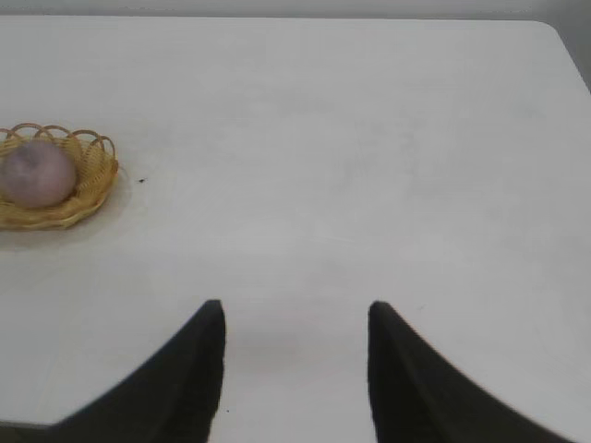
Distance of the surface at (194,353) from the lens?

9.2 centimetres

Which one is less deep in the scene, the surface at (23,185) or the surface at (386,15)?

the surface at (23,185)

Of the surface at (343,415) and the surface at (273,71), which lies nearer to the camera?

the surface at (343,415)

